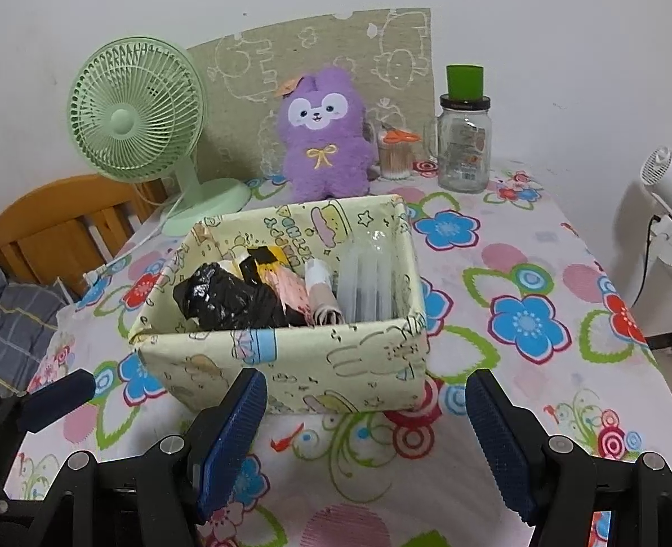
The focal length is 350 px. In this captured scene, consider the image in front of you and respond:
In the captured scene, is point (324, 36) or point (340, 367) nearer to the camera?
point (340, 367)

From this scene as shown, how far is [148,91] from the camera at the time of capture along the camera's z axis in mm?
345

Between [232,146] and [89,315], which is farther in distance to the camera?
[232,146]

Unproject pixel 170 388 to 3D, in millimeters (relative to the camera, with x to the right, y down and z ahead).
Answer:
(-130, 87, 236)

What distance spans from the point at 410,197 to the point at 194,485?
474 mm

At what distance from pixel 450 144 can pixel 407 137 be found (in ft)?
0.211

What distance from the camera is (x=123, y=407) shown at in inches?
10.84

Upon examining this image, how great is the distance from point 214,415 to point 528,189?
1.740 feet

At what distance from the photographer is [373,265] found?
0.873ft

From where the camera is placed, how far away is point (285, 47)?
0.490m

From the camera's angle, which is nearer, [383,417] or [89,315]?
[383,417]

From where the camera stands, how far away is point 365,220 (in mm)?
304

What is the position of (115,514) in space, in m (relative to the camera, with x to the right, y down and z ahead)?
(-0.063, 0.065, 0.064)

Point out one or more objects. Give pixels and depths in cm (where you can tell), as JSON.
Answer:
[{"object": "yellow box", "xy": [289, 356], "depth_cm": 19.0}, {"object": "black bag", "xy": [233, 302], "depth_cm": 23.2}, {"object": "purple plush", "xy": [326, 136], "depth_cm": 47.2}, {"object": "glass jar", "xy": [464, 147]}]

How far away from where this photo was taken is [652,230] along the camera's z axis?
44.3cm

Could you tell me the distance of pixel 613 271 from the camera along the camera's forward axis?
68.4cm

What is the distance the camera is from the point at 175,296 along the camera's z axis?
22.8 centimetres

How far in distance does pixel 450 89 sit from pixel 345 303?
35.3 centimetres
